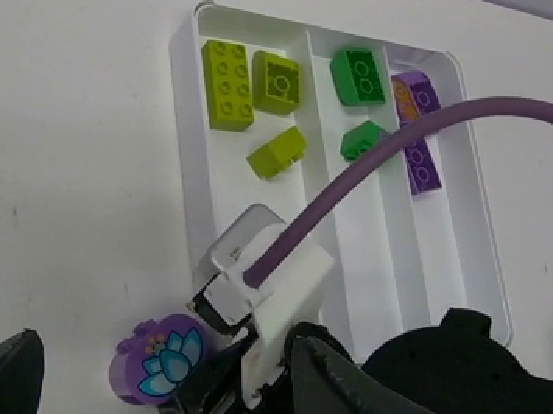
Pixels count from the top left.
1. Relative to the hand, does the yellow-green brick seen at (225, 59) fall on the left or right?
right
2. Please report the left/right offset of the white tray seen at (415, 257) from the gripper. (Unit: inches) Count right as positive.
+7.2
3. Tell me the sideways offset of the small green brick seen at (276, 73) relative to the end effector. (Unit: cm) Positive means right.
+7.0
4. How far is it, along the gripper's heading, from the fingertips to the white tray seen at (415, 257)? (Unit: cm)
24.1
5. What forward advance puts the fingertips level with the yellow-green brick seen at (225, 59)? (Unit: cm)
33.2
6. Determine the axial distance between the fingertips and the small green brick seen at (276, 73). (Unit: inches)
13.7
